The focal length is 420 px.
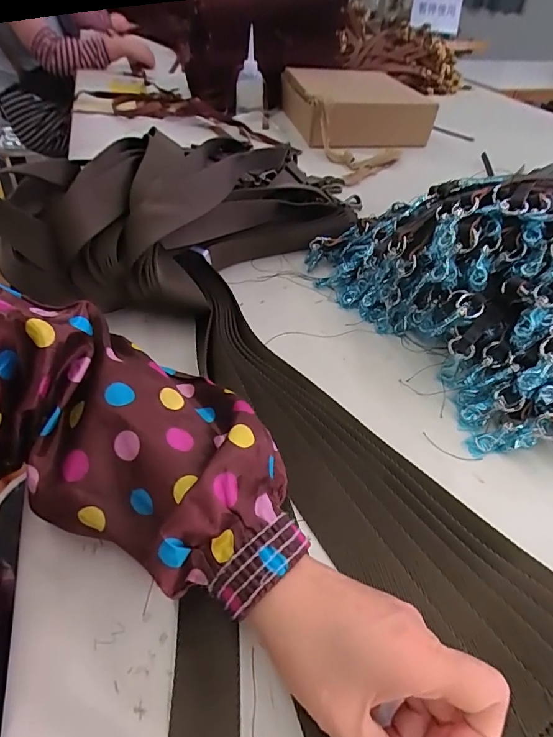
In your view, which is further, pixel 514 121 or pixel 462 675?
pixel 514 121

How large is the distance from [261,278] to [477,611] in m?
0.390

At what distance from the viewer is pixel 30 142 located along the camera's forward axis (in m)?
1.553

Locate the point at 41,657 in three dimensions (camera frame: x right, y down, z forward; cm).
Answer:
(-12.7, 15.7, 23.0)

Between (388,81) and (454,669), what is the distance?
4.240ft

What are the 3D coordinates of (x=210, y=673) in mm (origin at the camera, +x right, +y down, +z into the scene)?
(-36, 167, 232)

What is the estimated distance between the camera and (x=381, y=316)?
1.477 ft

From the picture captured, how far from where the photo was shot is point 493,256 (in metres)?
0.379

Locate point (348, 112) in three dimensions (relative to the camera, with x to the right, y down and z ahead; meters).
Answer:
(0.134, -0.478, 0.790)

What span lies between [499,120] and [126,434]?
1144 mm

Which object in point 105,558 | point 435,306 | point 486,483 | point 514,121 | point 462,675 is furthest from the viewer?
point 514,121

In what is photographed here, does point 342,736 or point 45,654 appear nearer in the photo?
point 342,736

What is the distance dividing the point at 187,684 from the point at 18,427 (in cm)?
17.2

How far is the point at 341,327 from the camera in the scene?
1.496 feet

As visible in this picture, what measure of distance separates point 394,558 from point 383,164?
0.714 meters

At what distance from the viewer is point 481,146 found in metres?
0.922

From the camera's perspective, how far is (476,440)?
1.162ft

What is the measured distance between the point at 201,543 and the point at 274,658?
63 millimetres

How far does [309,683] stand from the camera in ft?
0.636

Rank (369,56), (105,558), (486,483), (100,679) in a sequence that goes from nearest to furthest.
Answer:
(100,679)
(105,558)
(486,483)
(369,56)

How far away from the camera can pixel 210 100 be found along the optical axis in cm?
95.5

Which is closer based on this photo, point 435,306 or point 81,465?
point 81,465

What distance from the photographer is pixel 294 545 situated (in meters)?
0.224
